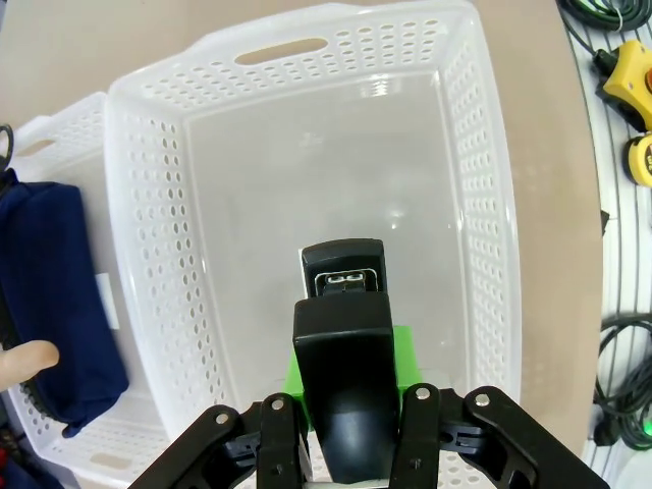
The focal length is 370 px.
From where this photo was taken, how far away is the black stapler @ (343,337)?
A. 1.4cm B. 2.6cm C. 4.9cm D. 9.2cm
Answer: D. 9.2cm
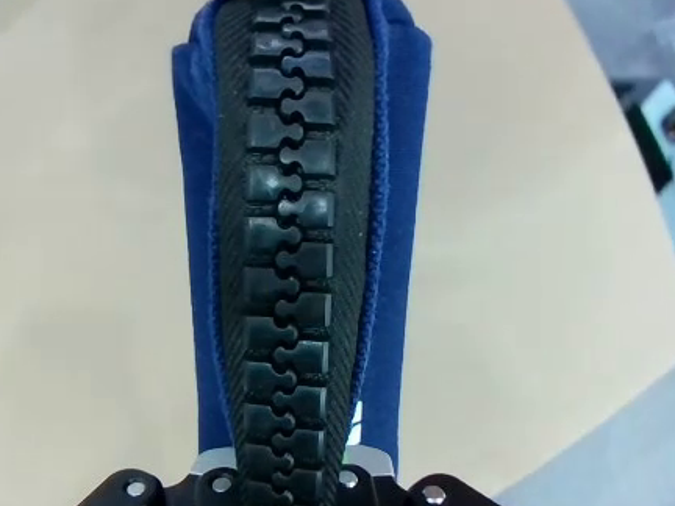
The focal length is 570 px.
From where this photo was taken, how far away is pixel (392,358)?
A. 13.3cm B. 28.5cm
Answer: A. 13.3cm
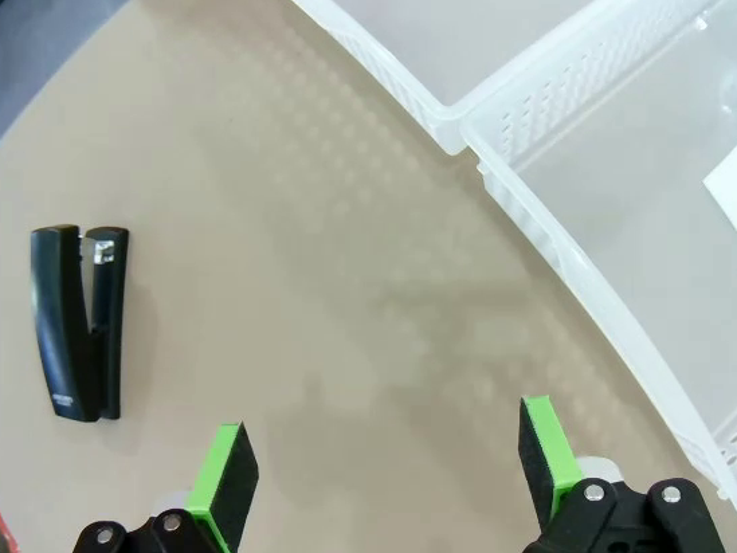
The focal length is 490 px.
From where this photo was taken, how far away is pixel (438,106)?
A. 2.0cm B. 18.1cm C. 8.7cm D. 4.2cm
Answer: B. 18.1cm
